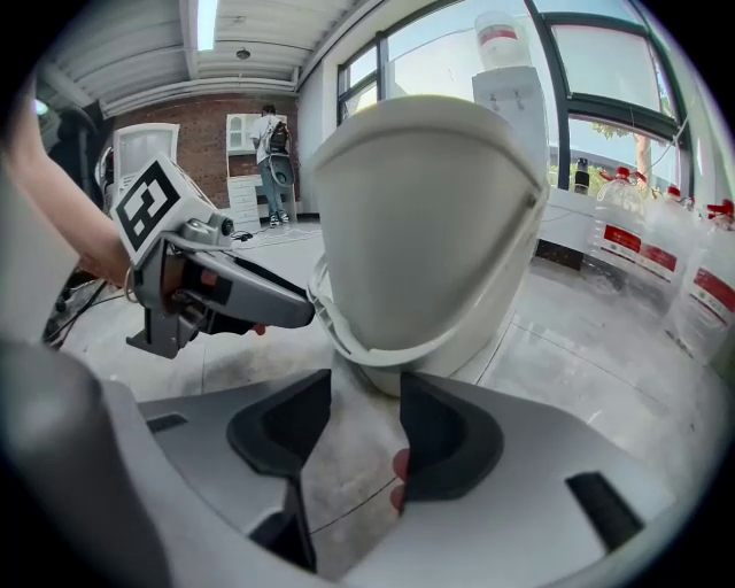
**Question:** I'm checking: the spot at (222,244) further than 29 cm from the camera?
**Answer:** No.

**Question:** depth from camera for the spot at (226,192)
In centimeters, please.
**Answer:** Roughly 224.9 cm.

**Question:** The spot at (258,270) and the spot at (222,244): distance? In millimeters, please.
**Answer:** Roughly 48 mm.

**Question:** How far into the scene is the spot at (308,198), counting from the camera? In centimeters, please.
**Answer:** Roughly 279.4 cm.

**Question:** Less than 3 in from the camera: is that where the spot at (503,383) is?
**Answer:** No.

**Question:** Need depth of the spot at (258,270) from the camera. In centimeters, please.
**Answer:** Roughly 17.1 cm.

